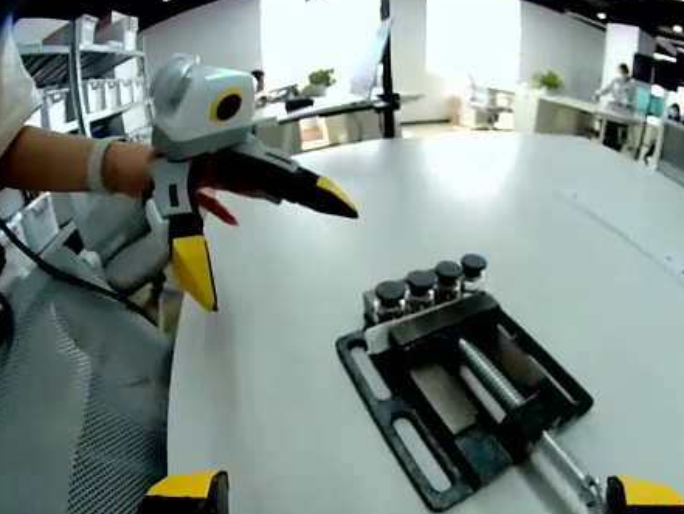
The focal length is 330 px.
**Question:** The spot at (566, 314) is how far from the camera? Answer in cm. Number only.
**Answer:** 24

**Question:** The spot at (439, 182) is how far from the camera? Answer in cm. Number only.
**Answer:** 52

**Question:** The spot at (535, 292) is how far from the camera? Answer in cm. Number only.
**Answer:** 27

**Question:** The spot at (349, 319) is how far from the camera? Answer in cm. Number only.
**Answer:** 28

**Question:** The spot at (320, 416) is how far from the camera? Answer in cm. Number only.
**Answer:** 20

**Question:** The spot at (478, 458) is how far from the camera? Answer in cm. Number only.
**Answer:** 14

**Question:** At what distance from the camera does the spot at (605, 81) appear? Answer in cm. Number only.
**Answer:** 306

